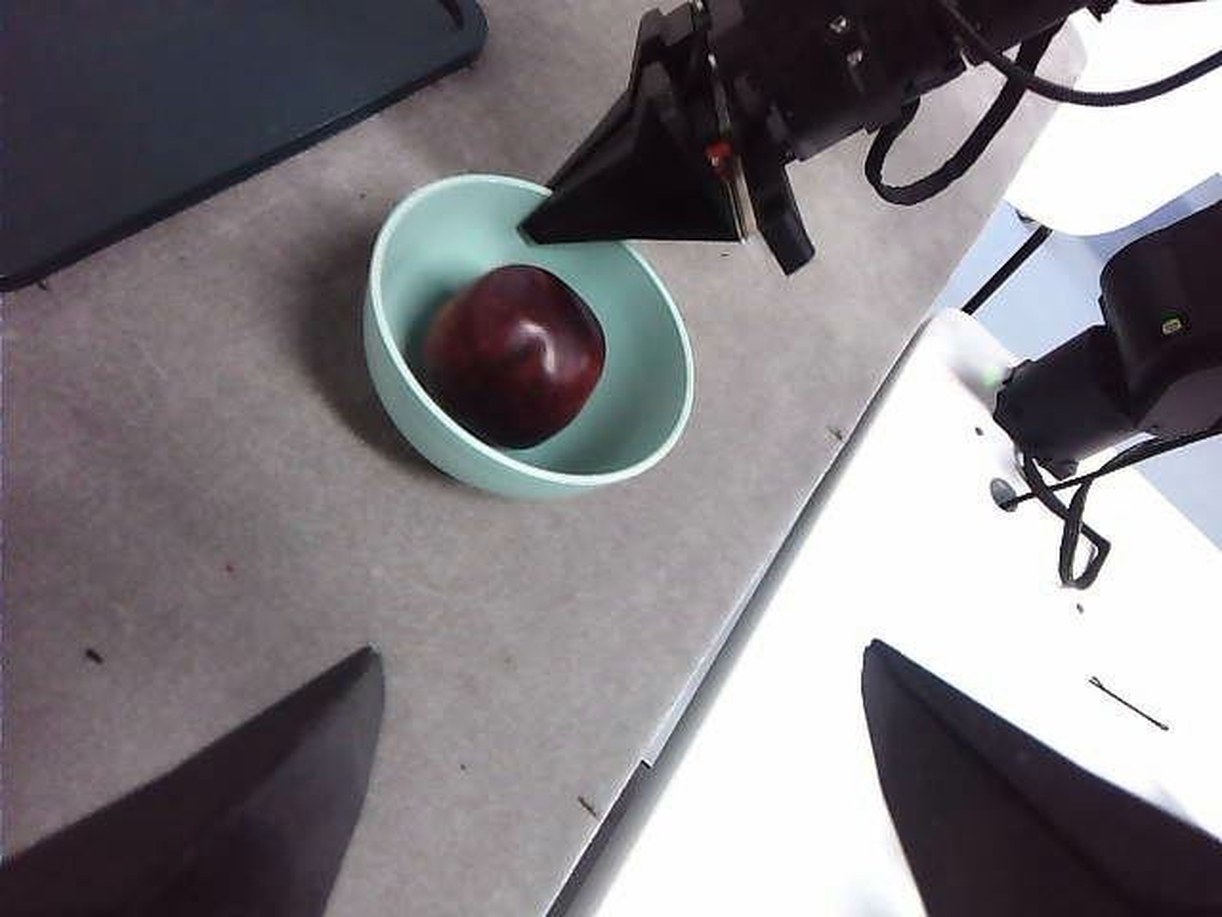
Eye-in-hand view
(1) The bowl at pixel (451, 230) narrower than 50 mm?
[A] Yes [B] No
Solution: [B]
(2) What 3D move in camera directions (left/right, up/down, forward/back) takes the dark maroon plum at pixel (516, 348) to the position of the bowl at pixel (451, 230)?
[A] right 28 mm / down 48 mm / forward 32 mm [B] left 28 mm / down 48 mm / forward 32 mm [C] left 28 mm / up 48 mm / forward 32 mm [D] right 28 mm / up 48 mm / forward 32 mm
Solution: [C]
